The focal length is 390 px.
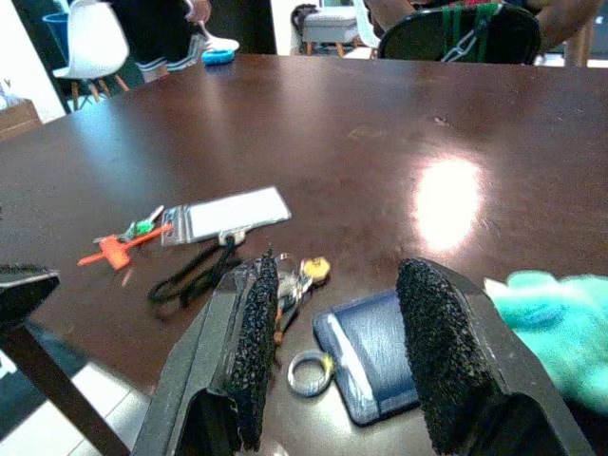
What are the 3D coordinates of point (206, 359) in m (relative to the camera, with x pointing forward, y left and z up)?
(0.071, 0.018, -0.025)

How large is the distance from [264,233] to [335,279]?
7.9 cm

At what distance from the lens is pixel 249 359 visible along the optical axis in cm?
7.5

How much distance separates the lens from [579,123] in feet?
1.348

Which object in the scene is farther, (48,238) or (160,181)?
(160,181)

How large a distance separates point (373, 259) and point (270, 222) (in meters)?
0.093

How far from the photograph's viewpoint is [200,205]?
346mm

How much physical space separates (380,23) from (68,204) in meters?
1.105

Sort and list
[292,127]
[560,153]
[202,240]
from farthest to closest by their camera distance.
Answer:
[292,127]
[560,153]
[202,240]

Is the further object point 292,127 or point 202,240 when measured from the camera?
point 292,127

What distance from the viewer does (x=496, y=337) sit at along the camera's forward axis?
75 millimetres

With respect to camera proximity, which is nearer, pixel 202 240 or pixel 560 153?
pixel 202 240

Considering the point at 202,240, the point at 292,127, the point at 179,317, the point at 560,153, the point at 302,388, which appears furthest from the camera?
the point at 292,127

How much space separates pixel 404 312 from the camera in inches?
4.29

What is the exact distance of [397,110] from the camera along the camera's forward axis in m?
0.493

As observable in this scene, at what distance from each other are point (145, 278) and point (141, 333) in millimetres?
51

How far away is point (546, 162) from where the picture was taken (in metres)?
0.354

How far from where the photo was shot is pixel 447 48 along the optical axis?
0.970 m

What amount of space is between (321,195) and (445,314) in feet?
0.876

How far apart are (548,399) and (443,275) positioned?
33 millimetres

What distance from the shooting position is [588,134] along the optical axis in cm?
39.0

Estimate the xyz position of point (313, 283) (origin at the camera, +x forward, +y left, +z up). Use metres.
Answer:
(0.248, -0.006, -0.039)

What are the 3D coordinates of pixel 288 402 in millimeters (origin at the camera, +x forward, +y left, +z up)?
(187, 7, -87)
